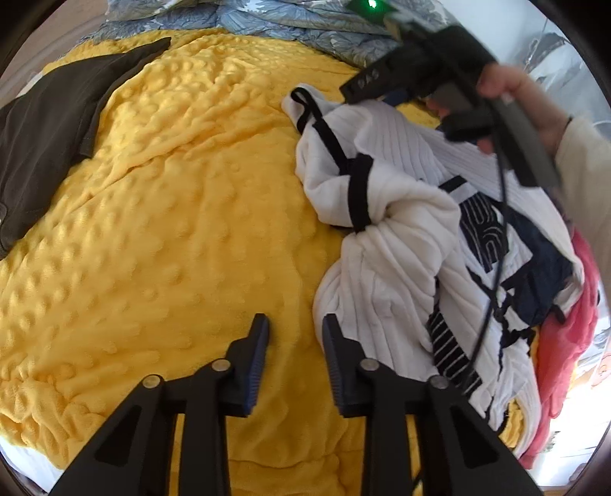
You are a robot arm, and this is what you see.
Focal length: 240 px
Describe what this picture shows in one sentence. Black gripper jaws point toward a yellow blanket with a bunched-up white garment with black markings on it, while a hand holds a black device with a green light above the garment, and dark, pink and bluish fabrics lie around the edges.
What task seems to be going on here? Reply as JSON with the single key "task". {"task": "handling or sorting clothes on a bed-like surface with hand-held grippers"}
I want the depth gap: how far behind point (399, 198) is point (451, 147) (centimetres)? A rough figure will do. Digits only. 10
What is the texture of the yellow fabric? It is covered in small raised bumps.
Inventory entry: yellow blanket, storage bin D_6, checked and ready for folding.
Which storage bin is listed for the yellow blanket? The yellow blanket is listed under storage bin D_6.
